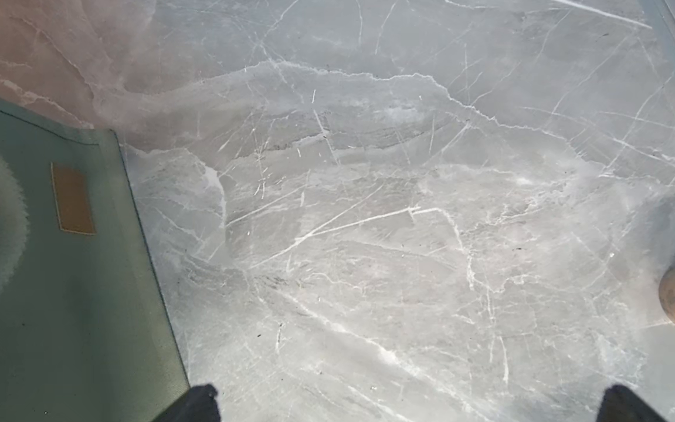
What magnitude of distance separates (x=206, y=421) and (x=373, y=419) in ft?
0.678

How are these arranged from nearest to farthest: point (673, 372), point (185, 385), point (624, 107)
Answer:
point (673, 372), point (624, 107), point (185, 385)

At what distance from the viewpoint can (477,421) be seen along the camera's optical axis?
0.259 meters

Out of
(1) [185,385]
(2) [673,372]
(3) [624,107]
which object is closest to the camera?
(2) [673,372]

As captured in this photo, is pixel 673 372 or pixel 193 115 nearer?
pixel 673 372

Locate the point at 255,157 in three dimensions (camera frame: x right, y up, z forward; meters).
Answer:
(-0.064, 0.043, 0.347)

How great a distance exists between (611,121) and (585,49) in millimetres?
61

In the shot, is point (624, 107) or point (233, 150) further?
point (233, 150)

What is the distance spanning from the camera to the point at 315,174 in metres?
0.328

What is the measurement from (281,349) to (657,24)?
0.379m

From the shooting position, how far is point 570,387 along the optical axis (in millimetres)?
244

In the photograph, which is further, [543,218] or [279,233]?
[279,233]

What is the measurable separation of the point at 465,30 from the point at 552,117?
0.101 metres

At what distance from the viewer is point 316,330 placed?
0.303 meters

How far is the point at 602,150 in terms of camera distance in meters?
0.263

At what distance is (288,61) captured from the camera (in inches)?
14.08

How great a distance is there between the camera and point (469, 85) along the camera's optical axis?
0.304m

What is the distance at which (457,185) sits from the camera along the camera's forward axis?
29.1cm

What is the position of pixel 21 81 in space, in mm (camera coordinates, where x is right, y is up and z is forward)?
(-299, 119, 440)

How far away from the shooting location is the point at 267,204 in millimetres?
335

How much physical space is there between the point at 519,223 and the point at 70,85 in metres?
0.428

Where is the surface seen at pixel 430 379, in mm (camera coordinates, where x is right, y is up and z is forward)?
(66, -108, 273)

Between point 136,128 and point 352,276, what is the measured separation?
9.31 inches
